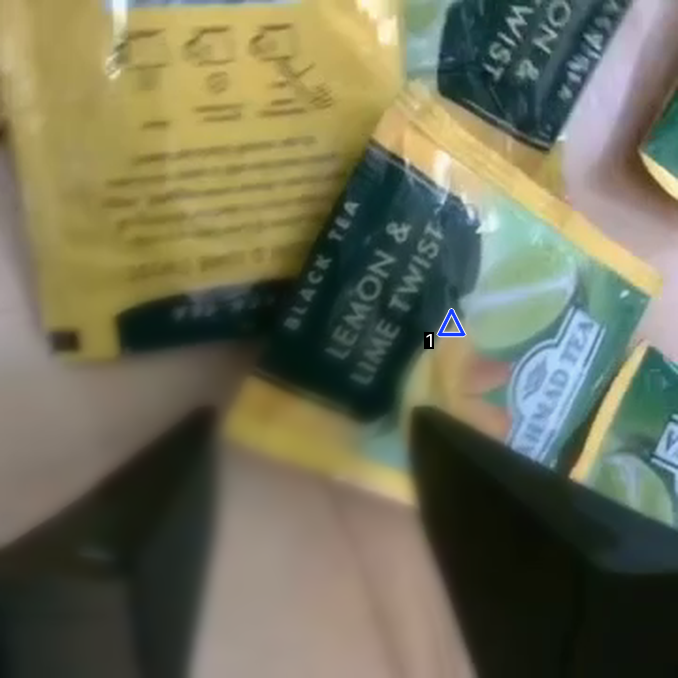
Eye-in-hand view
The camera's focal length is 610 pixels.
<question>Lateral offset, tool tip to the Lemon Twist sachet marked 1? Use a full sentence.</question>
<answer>Compared with the fingertips, the Lemon Twist sachet marked 1 sits off to the side by 0.9 inches right.</answer>
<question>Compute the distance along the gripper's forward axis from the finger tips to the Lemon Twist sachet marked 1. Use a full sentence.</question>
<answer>Along the tool axis, the Lemon Twist sachet marked 1 sits beyond the tool tip by 0.4 inches.</answer>
